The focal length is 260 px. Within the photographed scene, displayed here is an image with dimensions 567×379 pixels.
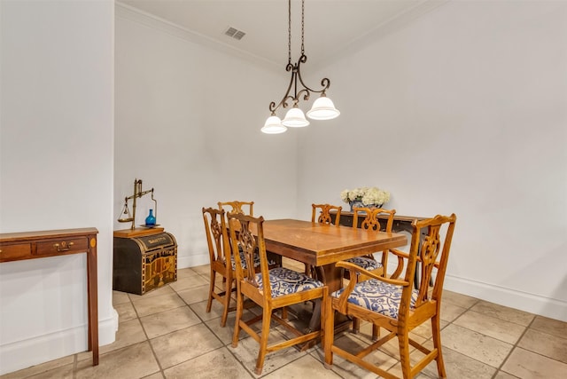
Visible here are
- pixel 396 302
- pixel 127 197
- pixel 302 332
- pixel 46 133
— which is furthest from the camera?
pixel 127 197

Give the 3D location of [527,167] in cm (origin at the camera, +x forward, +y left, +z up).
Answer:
(254, -237, 22)

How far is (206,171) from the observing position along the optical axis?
408 centimetres

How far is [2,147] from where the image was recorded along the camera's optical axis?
65.4 inches

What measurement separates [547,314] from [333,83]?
396cm

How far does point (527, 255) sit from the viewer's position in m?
2.54

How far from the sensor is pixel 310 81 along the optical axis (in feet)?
16.5

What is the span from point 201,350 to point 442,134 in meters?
3.34

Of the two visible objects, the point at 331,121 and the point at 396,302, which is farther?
the point at 331,121

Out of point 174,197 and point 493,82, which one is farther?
point 174,197

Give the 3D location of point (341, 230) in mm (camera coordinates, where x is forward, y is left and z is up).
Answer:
(2480, -551, -387)

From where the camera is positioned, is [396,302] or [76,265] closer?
[396,302]

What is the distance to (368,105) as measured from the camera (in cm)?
395

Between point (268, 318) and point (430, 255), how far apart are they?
103 centimetres

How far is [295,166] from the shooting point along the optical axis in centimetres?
521

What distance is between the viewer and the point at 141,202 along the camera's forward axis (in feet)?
11.5

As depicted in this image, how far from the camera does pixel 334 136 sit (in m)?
4.48

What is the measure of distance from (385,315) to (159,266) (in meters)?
2.59

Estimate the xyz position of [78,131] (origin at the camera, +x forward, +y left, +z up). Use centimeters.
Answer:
(189, 148, 42)

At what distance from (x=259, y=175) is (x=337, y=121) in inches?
64.9

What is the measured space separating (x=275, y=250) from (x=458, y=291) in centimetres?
243

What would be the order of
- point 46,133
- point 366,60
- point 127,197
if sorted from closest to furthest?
point 46,133, point 127,197, point 366,60

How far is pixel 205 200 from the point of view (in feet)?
13.3
